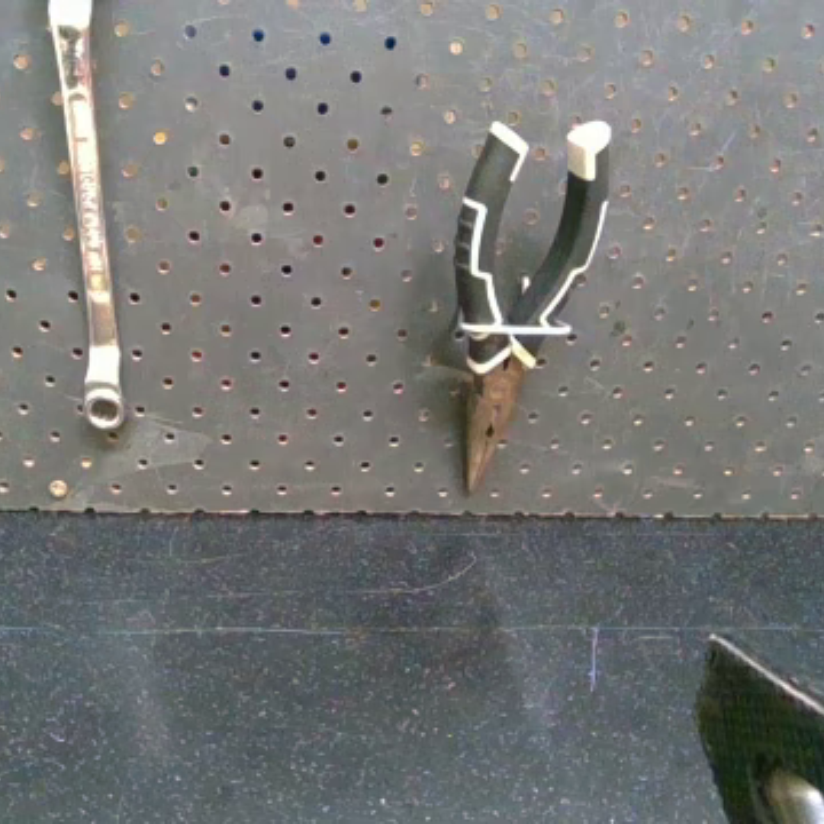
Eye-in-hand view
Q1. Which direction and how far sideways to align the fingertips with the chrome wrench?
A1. 11.5 centimetres to the left.

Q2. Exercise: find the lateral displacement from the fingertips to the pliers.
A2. 6.0 centimetres to the right.

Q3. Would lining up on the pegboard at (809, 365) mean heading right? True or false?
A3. True.

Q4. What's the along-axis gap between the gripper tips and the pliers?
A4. Around 21.7 centimetres.

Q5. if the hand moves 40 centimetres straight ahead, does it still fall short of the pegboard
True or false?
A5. False.

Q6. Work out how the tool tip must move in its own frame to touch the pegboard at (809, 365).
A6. 21.2 centimetres to the right, 6.0 centimetres down, 26.4 centimetres forward.

